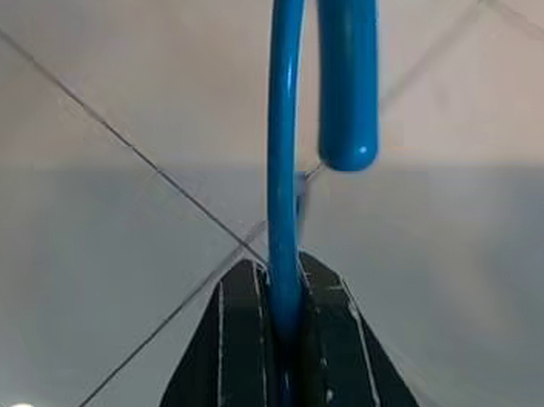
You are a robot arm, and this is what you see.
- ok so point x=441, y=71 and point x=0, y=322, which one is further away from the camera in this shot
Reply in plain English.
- point x=441, y=71
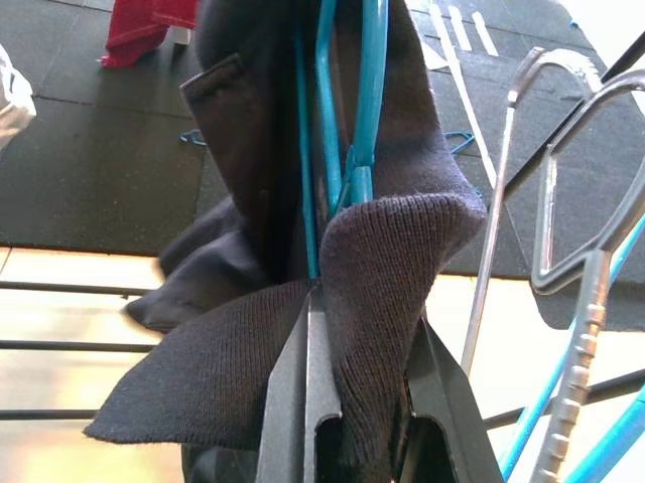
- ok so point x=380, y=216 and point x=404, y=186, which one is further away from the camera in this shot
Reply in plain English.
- point x=404, y=186
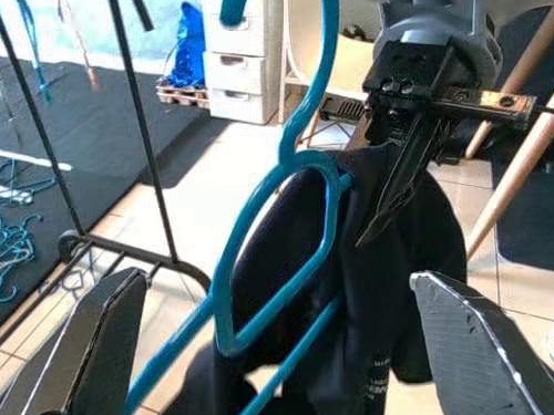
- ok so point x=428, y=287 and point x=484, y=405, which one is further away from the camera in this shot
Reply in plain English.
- point x=428, y=287
